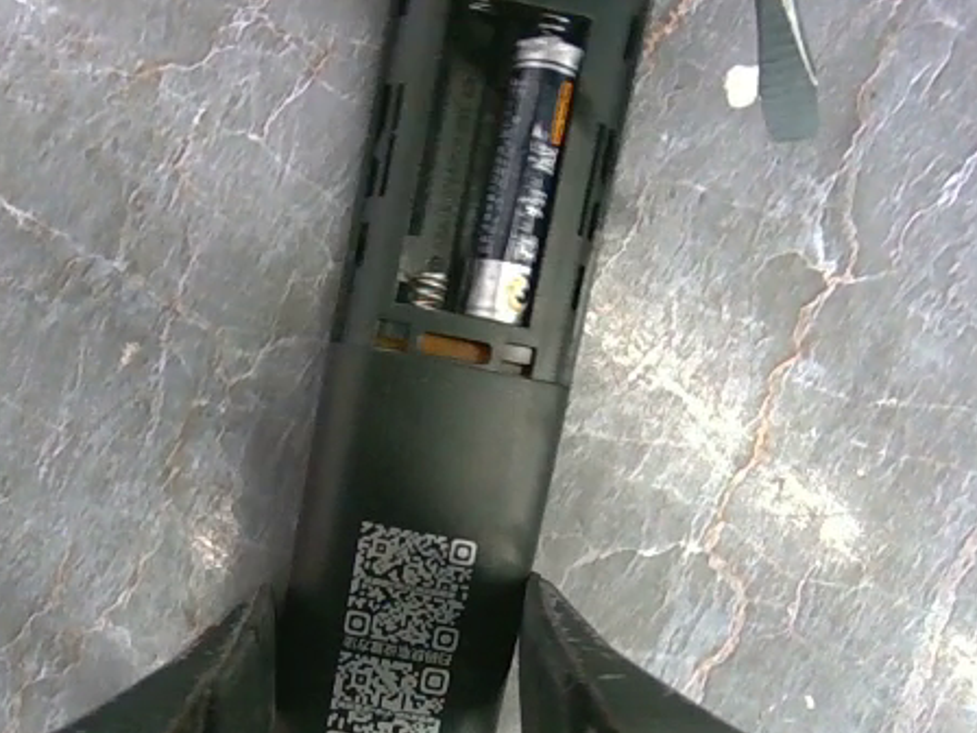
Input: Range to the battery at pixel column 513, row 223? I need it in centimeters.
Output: 13 cm.
